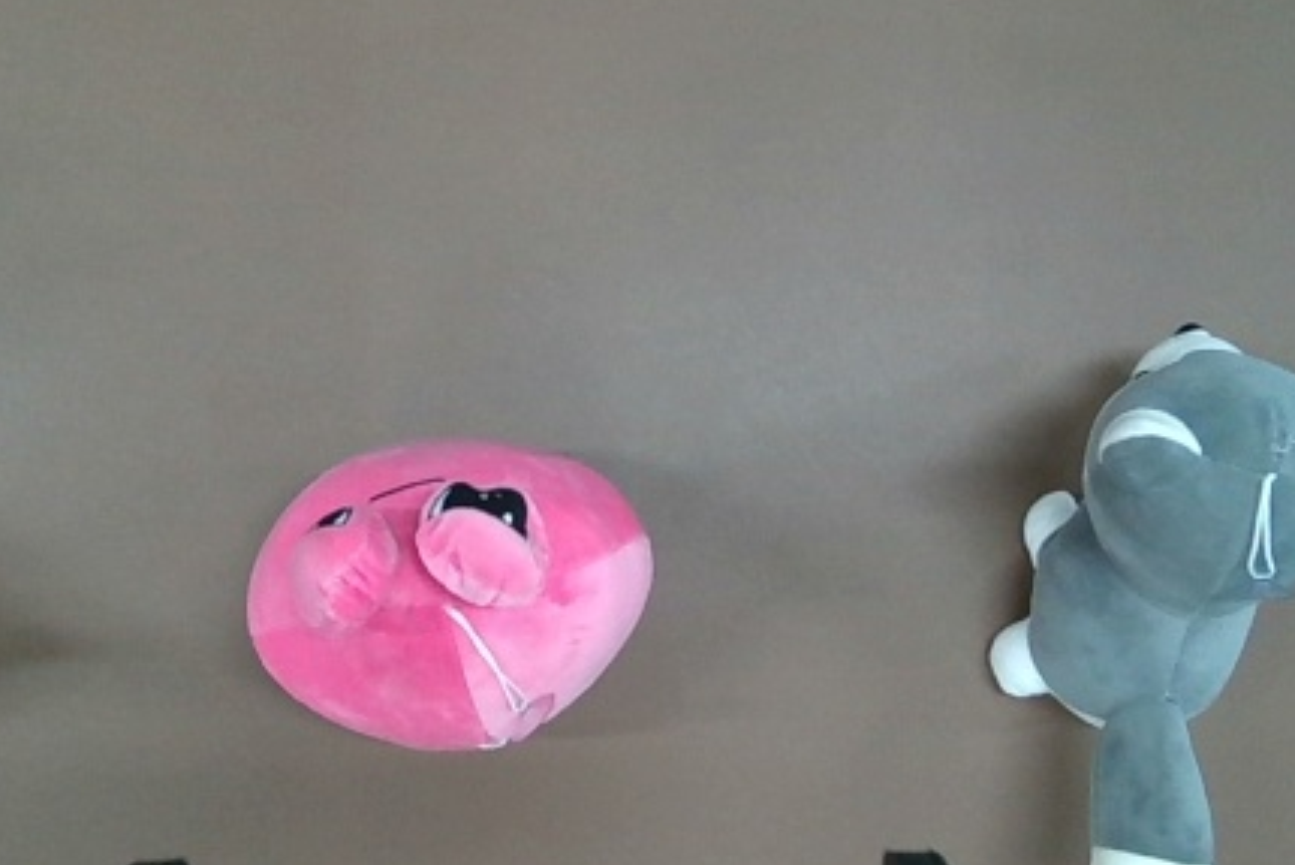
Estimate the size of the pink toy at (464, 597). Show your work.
Real size ≈ 17.2 cm
Opposite edges: (260, 552), (628, 633)
Apparent size = √((628 - 260)² + (633 - 552)²) = 377 px
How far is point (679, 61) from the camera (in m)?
0.64
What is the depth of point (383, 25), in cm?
63.9
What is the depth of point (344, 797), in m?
0.63
